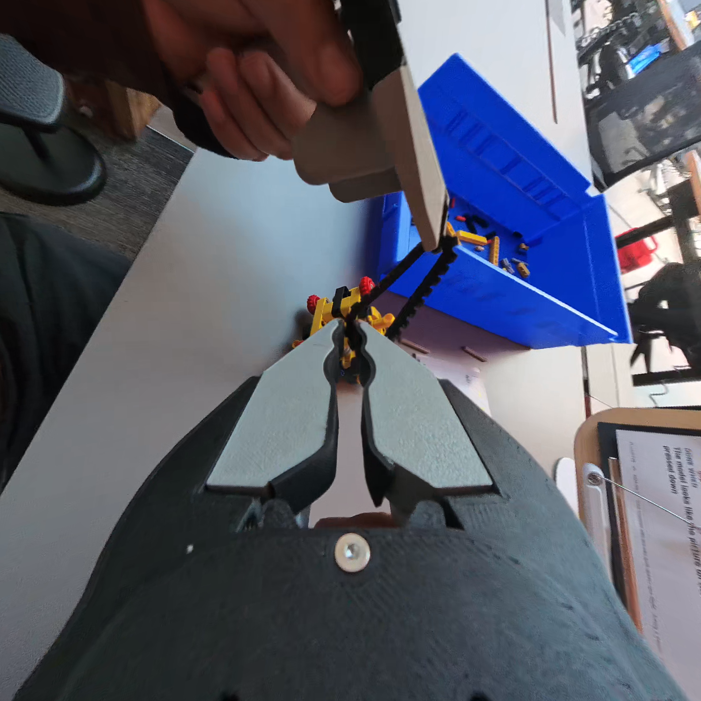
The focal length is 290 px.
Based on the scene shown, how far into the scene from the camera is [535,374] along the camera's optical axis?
40.5 cm

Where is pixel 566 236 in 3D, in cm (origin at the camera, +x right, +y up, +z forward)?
(30.6, 16.2, 41.6)

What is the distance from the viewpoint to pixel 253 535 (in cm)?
5.2

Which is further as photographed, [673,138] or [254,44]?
[673,138]

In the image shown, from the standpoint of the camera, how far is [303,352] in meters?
0.11

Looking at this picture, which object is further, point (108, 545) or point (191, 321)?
point (191, 321)

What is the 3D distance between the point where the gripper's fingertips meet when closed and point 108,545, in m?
0.12

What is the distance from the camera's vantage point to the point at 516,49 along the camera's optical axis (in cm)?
68.9

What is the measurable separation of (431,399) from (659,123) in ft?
5.46

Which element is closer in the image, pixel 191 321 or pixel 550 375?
pixel 191 321

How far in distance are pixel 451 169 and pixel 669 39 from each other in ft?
10.62

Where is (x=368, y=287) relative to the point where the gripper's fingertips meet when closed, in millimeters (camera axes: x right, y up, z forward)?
(14, 33, 66)

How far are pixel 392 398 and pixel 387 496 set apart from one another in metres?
0.03

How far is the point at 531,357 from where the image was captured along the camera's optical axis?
0.41 metres

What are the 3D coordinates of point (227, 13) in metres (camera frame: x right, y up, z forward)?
(-0.052, 0.141, 0.123)

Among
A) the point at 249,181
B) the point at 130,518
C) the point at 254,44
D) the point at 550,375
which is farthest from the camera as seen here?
the point at 550,375

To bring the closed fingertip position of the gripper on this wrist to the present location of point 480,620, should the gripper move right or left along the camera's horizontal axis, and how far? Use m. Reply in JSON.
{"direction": "right", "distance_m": 0.019}

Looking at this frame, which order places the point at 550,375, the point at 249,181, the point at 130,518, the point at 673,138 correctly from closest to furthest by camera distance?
the point at 130,518 < the point at 249,181 < the point at 550,375 < the point at 673,138

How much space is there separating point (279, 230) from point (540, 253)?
1.296 ft

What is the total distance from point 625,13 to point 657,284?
8.996 feet

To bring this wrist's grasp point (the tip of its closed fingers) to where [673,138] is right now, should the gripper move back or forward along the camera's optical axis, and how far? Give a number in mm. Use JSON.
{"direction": "forward", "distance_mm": 855}

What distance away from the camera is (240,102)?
0.471 ft

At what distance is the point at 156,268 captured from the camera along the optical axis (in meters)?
0.21

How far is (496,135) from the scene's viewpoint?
0.33 m

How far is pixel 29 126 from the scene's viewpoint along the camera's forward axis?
0.24 m

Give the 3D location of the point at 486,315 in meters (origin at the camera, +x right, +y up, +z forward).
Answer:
(0.151, 0.038, 0.326)

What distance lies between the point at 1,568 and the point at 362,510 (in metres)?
0.21
